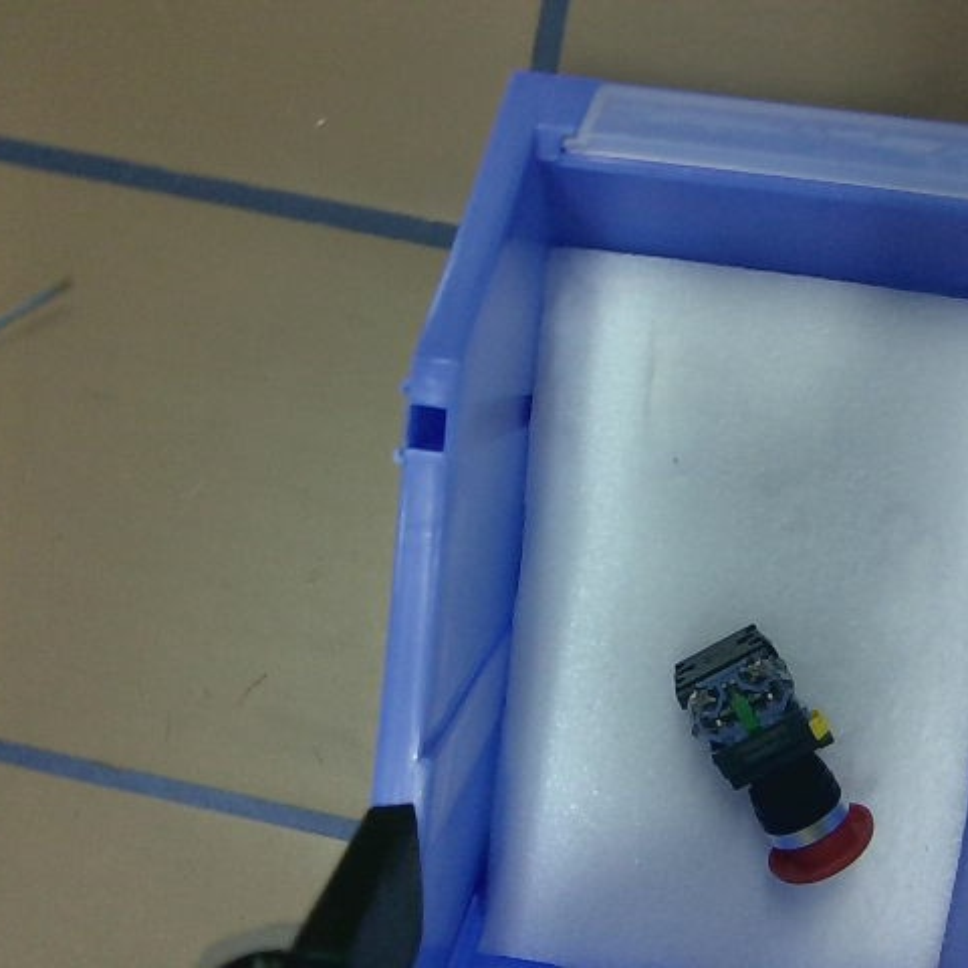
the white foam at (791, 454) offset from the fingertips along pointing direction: 17 centimeters.
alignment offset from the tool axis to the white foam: Right 4 centimeters, up 5 centimeters.
